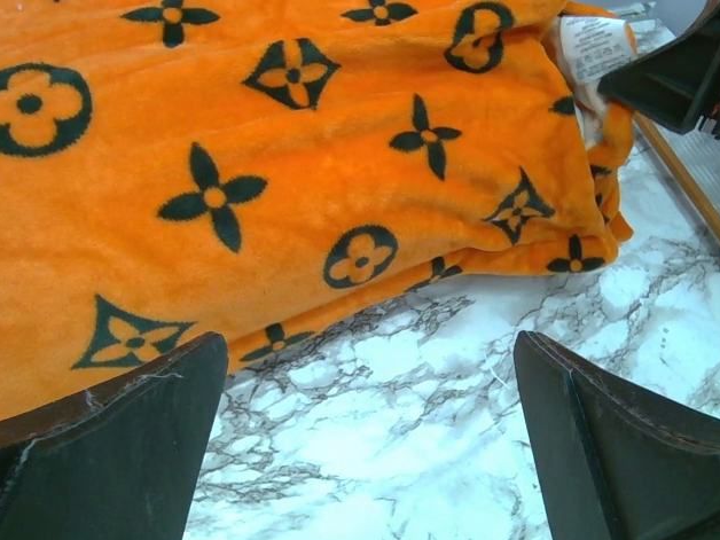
Prompt: If a tag for the gripper must sit beside it facing the white tag near (x=596, y=46), should it go on the gripper's right or left side?
Response: right

Prompt: I want to add a text label beside the white tag near (x=596, y=46) on its side facing the gripper. Should it go to the right or left of the white tag near (x=596, y=46)?
Response: left

